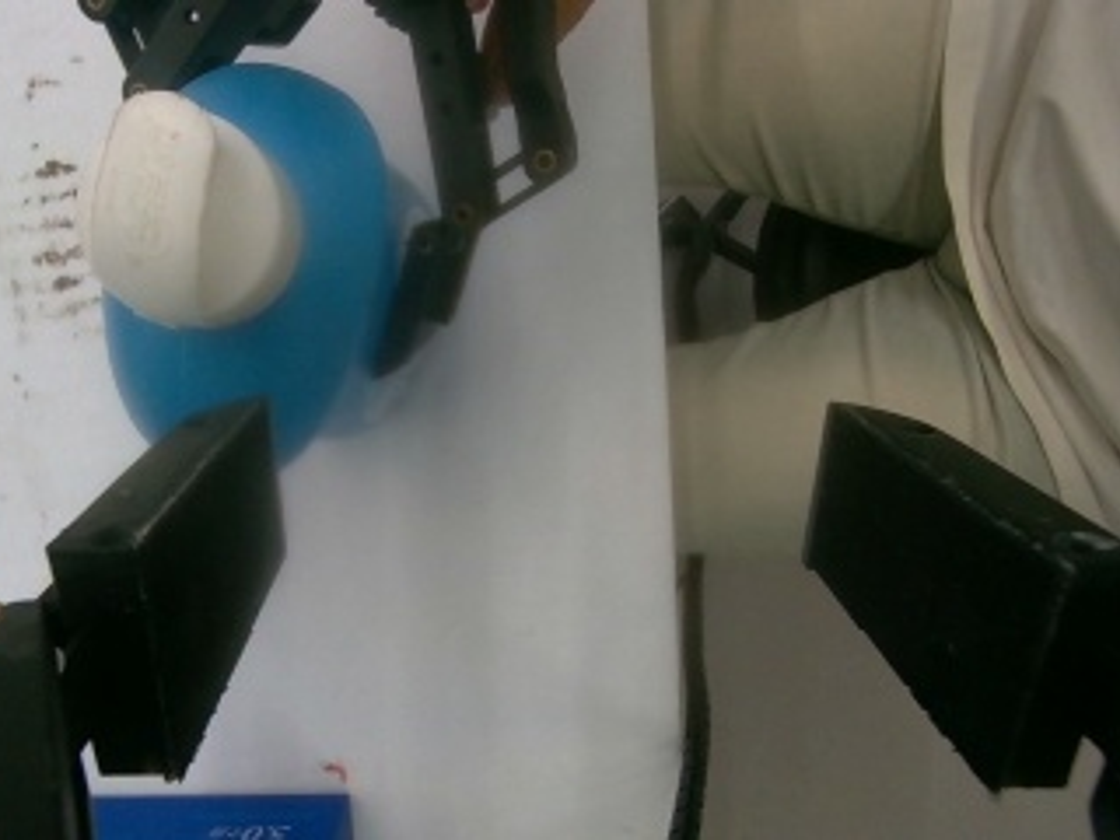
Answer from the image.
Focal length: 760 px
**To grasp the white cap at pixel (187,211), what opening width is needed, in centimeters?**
approximately 4.1 cm

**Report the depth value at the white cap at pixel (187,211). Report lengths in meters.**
approximately 0.133 m

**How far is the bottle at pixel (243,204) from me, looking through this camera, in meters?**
approximately 0.141 m

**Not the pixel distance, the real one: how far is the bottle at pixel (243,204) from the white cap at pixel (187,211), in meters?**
approximately 0.011 m

